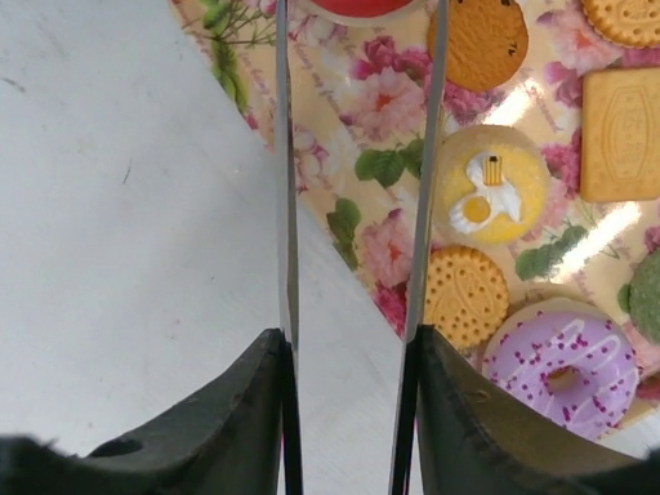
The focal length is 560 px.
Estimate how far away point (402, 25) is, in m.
0.243
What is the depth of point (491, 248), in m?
0.264
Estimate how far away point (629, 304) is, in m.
0.264
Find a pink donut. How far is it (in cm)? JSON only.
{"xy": [558, 335], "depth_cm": 24.0}
